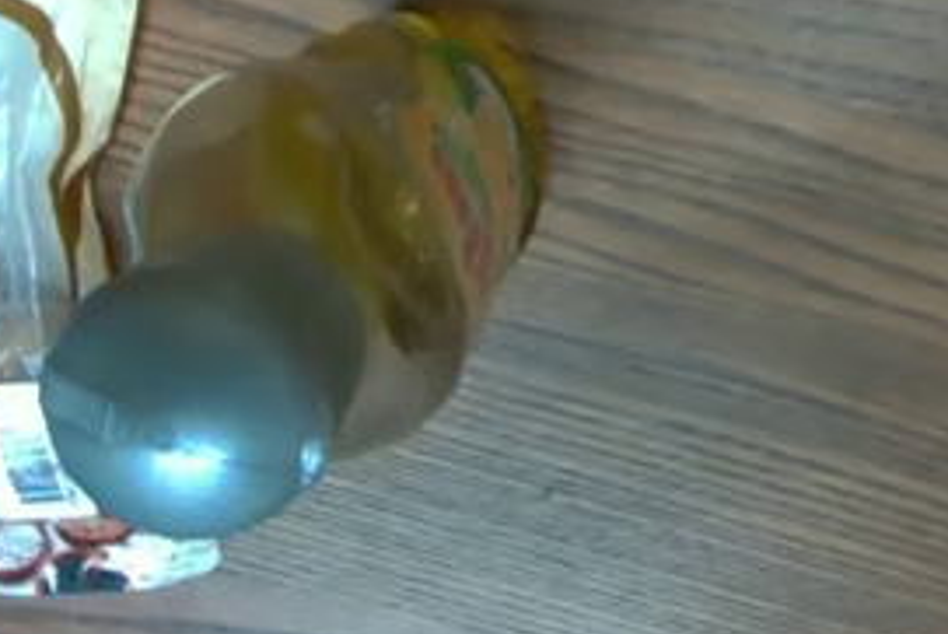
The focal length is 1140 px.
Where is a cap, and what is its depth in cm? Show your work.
Position in the image: (201, 369)
Opposite edges: (58, 443), (365, 336)
Size in the image = √((365 - 58)² + (443 - 336)²) = 325 px
True size ≈ 3.5 cm
Distance from the camera = focal length × true size / size in the image = 1140 × 3.5 / 325 = 12.3 cm
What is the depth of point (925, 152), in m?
0.269
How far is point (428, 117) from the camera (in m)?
0.188
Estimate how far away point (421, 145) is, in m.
0.178
